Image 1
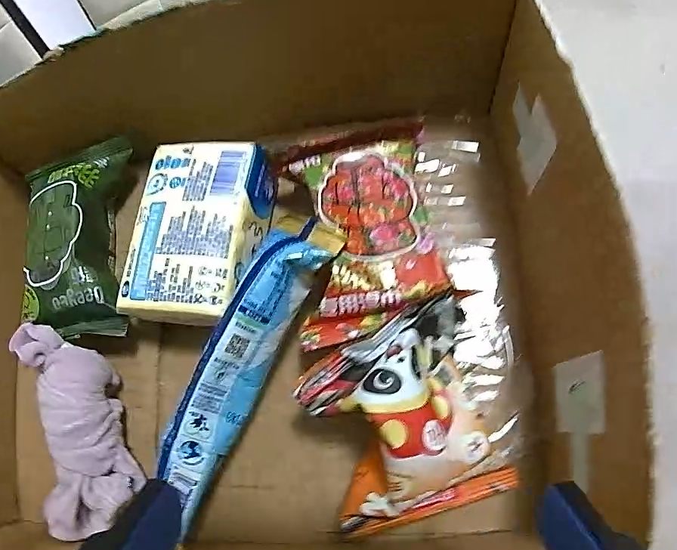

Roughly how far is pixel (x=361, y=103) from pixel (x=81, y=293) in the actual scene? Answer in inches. 7
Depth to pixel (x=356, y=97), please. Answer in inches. 9
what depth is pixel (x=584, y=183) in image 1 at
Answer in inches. 5
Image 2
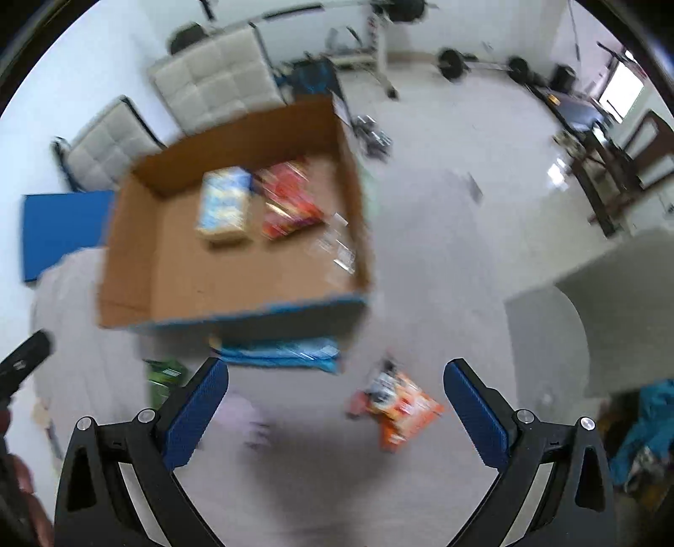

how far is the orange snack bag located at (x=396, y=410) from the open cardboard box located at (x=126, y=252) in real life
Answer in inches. 15
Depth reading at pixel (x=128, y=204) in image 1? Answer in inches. 10
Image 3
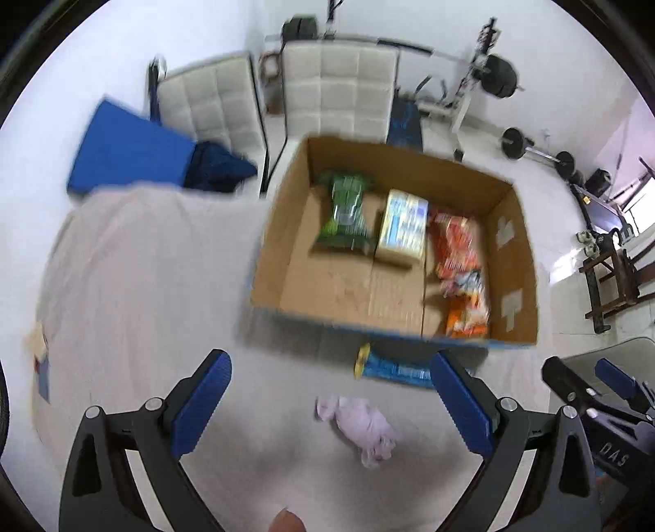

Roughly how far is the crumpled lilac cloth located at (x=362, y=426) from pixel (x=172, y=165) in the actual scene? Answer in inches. 34
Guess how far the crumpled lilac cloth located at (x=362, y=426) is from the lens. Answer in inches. 10
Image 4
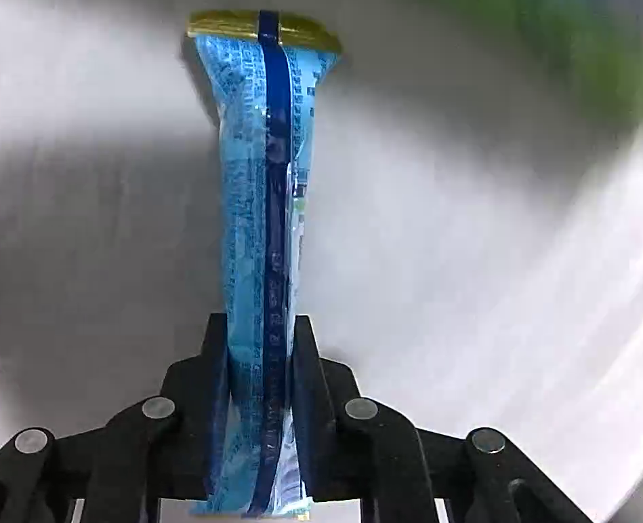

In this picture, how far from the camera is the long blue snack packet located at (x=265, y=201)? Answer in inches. 3
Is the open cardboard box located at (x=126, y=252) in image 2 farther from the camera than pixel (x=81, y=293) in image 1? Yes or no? yes
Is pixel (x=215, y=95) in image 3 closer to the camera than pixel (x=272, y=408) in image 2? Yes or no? no
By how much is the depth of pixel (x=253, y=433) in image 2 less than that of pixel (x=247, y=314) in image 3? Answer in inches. 4
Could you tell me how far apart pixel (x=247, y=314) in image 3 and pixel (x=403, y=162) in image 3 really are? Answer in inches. 12
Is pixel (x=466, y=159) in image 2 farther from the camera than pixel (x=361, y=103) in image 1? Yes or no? yes
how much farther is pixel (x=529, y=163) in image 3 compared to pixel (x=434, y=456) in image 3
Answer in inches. 51
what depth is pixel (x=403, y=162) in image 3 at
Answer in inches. 13
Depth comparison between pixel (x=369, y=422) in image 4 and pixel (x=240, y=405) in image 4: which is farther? pixel (x=240, y=405) in image 4
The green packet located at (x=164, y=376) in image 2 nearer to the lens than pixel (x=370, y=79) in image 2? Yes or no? yes
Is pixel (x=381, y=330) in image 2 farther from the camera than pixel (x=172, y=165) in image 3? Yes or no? no
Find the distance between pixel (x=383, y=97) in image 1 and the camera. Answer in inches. 9
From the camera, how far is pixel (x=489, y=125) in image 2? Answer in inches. 46
